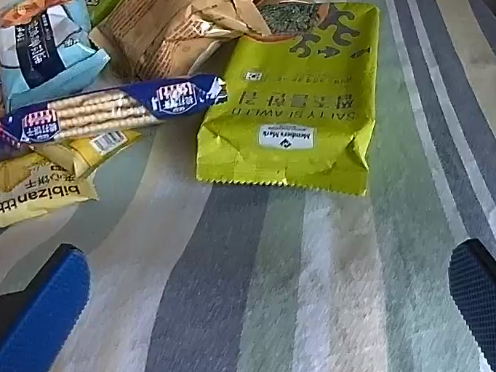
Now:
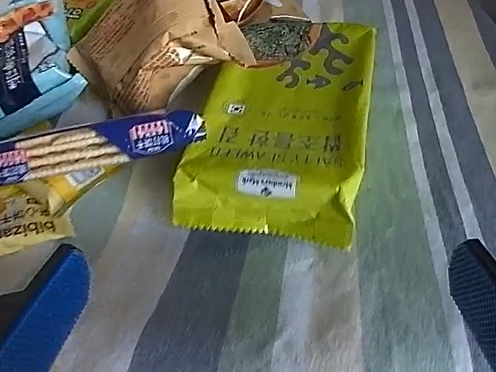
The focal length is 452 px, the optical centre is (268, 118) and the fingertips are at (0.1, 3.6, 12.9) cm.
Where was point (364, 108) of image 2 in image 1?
[372, 72]
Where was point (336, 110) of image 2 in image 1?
[347, 74]
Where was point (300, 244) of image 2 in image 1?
[318, 194]
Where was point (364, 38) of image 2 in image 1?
[368, 15]
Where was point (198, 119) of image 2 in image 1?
[220, 82]
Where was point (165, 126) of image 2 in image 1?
[189, 88]
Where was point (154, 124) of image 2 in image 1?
[179, 86]
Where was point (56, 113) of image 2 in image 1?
[79, 87]
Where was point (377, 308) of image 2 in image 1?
[394, 245]
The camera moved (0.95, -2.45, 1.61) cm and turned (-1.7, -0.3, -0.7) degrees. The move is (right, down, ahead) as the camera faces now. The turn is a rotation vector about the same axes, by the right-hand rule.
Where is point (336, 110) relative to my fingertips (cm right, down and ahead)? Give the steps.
Match in image 1: (347, 74)
Lens distortion: small
With the camera's turn undone = (347, 74) rotated by (1.7, 0.3, 0.7) degrees = (350, 61)
Parallax in y = 61 - 110 = -49 px
Pixels from centre = 61 - 118 = -57 px
Depth = (focal length × move down - pixels from centre × move ahead) / parallax = (452 × (-2.45) - (-57) × 1.61) / (-49) = (-1107.4 - (-91.77)) / (-49) = -1015.63 / (-49) = 20.7 cm
Right of the camera = (x - centre x) × depth / focal length = (336 - 268) × 20.7 / 452 = 3.1 cm
Down from the camera = (y - centre y) × depth / focal length = (110 - 118) × 20.7 / 452 = -0.4 cm
Offset = (right, down, depth) - fingertips = (3.1, -0.4, 20.7) - (0.1, 3.6, 12.9) = (3.0, -4.0, 7.8) cm
Would the fingertips close on that exact spot? no
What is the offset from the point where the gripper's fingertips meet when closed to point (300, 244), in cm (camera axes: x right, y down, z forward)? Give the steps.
Match in image 1: (318, 194)
Lens distortion: small
With the camera's turn undone = (318, 194) rotated by (1.7, 0.3, 0.7) degrees = (319, 181)
Parallax in y = 181 - 244 = -63 px
Pixels from centre = 181 - 118 = 63 px
Depth = (focal length × move down - pixels from centre × move ahead) / parallax = (452 × (-2.45) - 63 × 1.61) / (-63) = (-1107.4 - 101.43) / (-63) = -1208.83 / (-63) = 19.2 cm
Right of the camera ≈ 1.4 cm
Down from the camera ≈ 5.5 cm
Offset = (right, down, depth) - fingertips = (1.4, 5.5, 19.2) - (0.1, 3.6, 12.9) = (1.3, 1.9, 6.3) cm
Would the fingertips close on that exact spot? no
